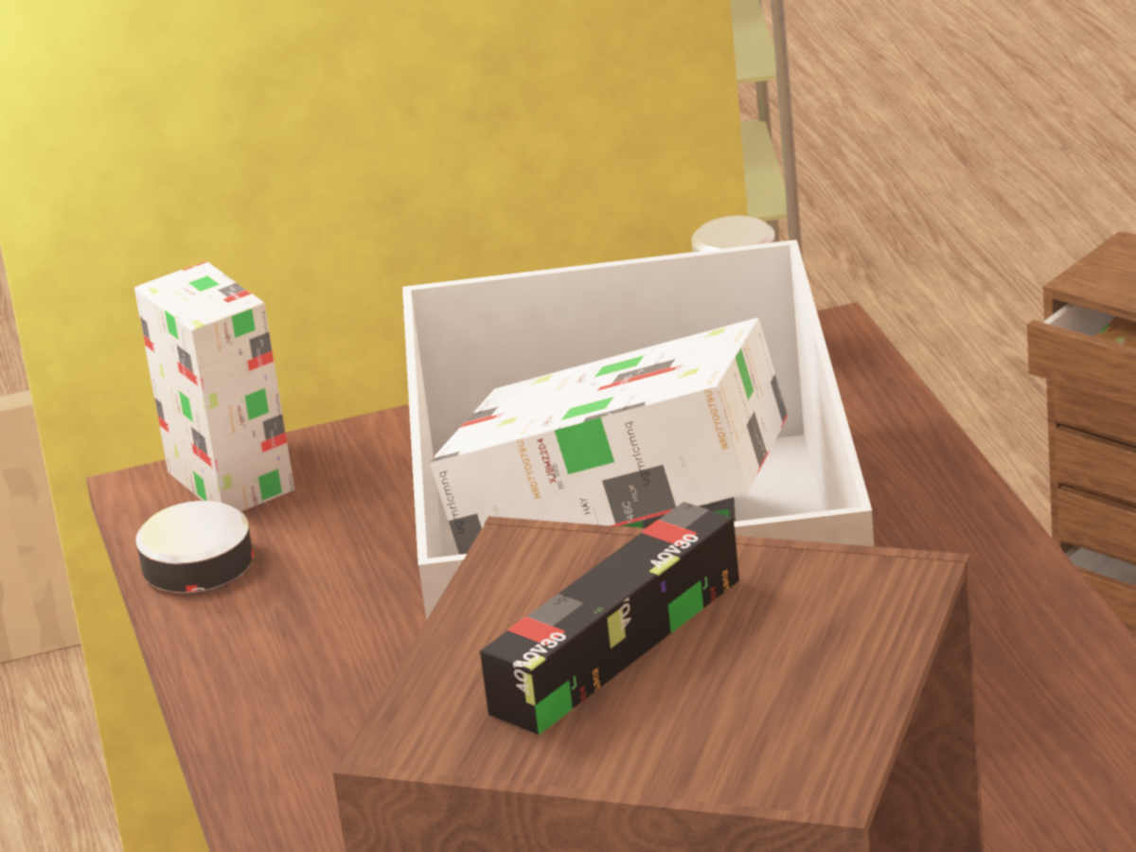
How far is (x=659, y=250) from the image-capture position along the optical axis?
126.71 inches

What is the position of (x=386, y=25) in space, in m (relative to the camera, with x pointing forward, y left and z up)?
(3.039, 0.158, 0.349)

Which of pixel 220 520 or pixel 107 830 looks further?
pixel 107 830

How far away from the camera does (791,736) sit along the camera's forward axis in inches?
76.00

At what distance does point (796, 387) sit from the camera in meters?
2.698

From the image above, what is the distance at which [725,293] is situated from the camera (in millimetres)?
2654

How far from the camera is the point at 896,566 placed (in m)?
2.070

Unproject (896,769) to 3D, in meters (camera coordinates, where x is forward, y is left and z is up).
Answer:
(2.159, -0.203, -0.212)

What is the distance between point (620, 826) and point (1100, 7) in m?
3.934

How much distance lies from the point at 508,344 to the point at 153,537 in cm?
30.6

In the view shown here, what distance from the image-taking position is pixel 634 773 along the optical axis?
6.280ft

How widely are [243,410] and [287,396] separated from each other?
1.661ft

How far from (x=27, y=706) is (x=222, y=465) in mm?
1569

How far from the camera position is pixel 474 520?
7.782 feet

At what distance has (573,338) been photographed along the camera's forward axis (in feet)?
8.740

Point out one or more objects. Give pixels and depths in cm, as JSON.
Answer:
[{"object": "can", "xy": [194, 547], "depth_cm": 260.1}]

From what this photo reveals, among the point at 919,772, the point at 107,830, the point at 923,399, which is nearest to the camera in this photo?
the point at 919,772

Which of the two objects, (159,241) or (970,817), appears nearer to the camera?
(970,817)
